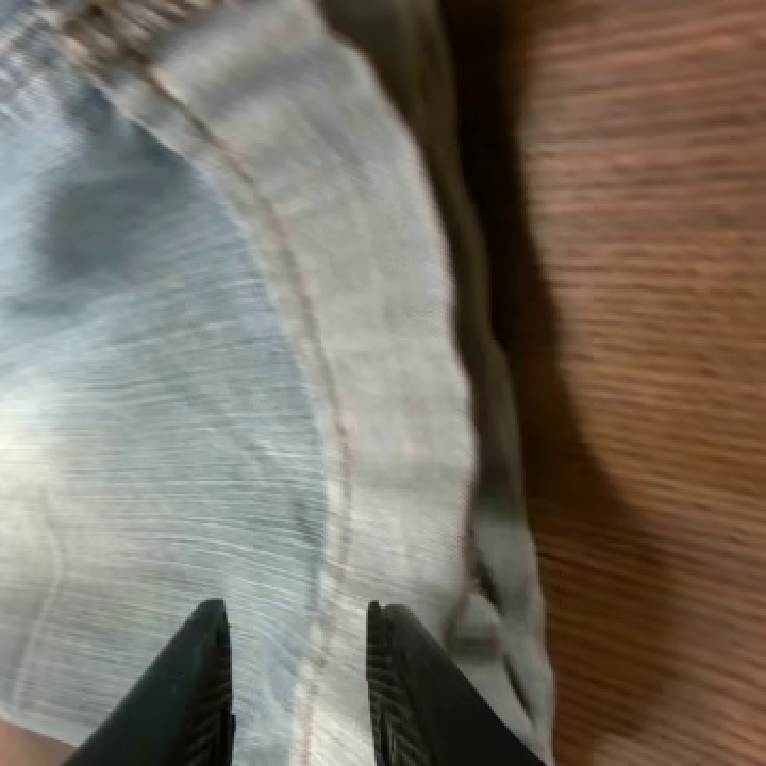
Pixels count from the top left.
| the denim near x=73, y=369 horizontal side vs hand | left |
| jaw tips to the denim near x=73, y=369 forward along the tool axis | 96 millimeters |
